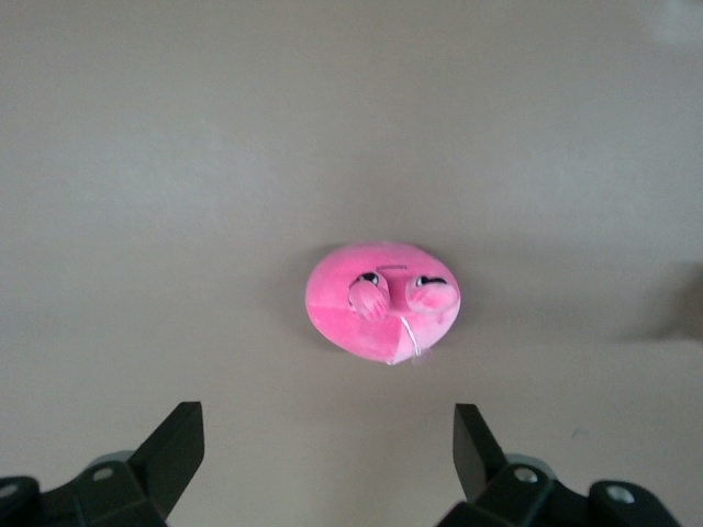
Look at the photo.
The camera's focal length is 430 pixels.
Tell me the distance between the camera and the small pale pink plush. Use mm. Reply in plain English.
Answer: The small pale pink plush sits about 419 mm away.
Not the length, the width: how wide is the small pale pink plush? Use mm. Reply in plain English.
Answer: 175 mm
